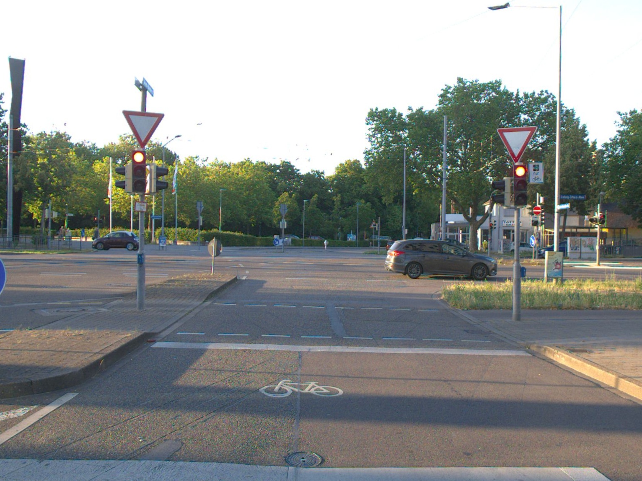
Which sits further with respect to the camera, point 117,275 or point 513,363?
point 117,275

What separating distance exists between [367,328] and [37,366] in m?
6.47

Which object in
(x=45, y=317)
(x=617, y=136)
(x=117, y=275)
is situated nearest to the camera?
(x=45, y=317)

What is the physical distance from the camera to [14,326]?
1185cm

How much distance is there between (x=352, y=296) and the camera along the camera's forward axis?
18.9 metres

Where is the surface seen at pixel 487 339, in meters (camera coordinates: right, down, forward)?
(2.83, 1.60, 11.40)

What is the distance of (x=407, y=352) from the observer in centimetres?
979

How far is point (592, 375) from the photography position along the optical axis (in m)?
8.24

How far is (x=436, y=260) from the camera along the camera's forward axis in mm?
26573

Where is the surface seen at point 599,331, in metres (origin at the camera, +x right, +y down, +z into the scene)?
(4.95, 1.55, 11.89)

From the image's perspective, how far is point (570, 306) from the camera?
54.0ft

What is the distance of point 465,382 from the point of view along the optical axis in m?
7.70

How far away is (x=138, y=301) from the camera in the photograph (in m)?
16.0

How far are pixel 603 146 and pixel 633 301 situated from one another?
5761 centimetres

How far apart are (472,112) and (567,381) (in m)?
58.9

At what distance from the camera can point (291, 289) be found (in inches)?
818

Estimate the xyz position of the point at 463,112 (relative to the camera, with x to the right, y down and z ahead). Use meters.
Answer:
(13.22, -11.34, 62.44)

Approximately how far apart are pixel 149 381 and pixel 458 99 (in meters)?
59.2

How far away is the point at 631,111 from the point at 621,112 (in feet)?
5.98

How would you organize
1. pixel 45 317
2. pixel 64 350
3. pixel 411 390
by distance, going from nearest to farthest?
pixel 411 390
pixel 64 350
pixel 45 317

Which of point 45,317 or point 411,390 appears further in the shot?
point 45,317

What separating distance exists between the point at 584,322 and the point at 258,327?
6.48m
